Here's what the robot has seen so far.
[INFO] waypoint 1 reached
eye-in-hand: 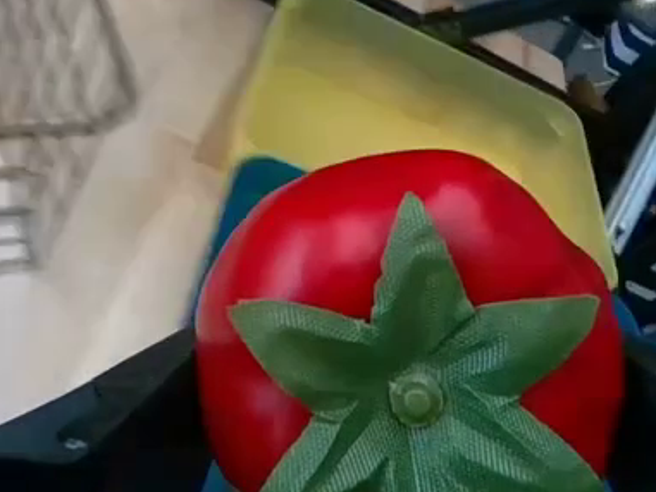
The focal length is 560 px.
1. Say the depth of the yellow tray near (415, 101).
46.5 centimeters
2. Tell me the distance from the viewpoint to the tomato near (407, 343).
7.4 centimeters
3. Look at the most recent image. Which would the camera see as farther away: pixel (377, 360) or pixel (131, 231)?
pixel (131, 231)
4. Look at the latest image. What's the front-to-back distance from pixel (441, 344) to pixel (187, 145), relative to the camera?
27.9 centimeters
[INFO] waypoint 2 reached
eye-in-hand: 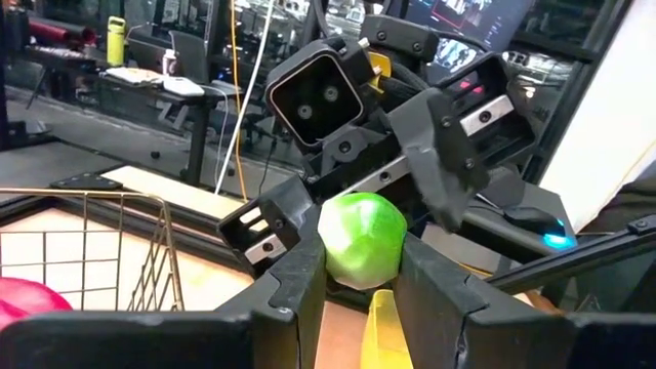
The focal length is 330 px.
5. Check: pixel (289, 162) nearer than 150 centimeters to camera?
no
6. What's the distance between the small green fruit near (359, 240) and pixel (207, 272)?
35.3 centimeters
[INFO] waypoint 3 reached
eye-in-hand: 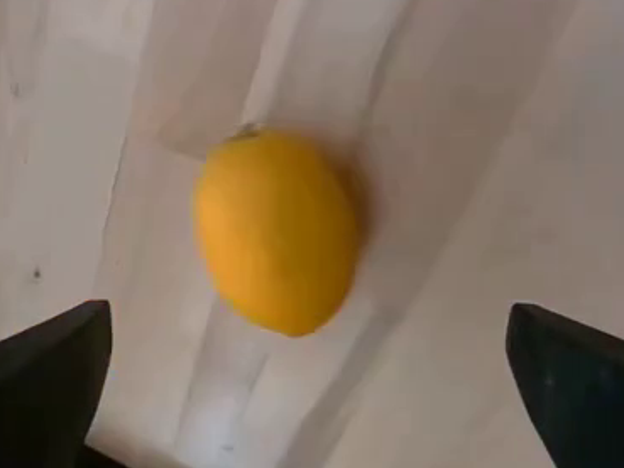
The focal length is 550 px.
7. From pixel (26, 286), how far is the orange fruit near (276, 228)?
16.9 centimeters
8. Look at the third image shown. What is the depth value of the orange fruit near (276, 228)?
18.9 centimeters
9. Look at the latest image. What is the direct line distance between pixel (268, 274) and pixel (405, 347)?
8.2 centimeters
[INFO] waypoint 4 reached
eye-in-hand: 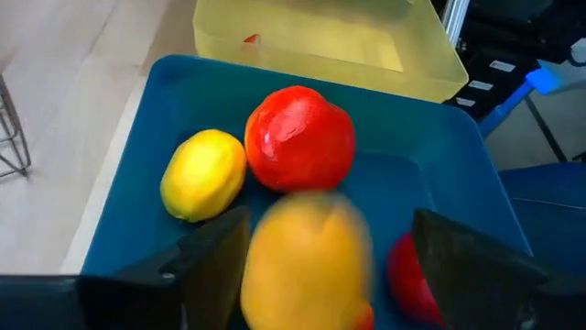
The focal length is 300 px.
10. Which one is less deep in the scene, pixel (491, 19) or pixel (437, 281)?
pixel (437, 281)
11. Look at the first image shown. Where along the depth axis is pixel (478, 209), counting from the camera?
8.0 centimeters
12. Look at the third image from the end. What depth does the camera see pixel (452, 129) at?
16.8 centimeters
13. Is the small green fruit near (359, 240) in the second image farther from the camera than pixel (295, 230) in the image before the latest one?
no
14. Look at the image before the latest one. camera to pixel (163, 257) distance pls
25.4 centimeters
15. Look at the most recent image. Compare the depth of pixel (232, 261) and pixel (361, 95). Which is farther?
pixel (361, 95)
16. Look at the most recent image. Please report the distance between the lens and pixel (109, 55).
26.6 centimeters
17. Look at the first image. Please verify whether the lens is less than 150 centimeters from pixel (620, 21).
yes
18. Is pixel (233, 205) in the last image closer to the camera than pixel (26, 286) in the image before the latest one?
yes
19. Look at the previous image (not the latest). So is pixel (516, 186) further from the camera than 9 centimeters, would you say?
yes
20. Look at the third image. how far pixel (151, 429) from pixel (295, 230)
17.4 centimeters
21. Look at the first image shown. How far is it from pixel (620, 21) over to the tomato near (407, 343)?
77.0 centimeters
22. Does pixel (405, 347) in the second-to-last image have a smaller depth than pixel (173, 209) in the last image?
no
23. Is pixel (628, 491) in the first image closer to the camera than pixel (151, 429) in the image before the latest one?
yes
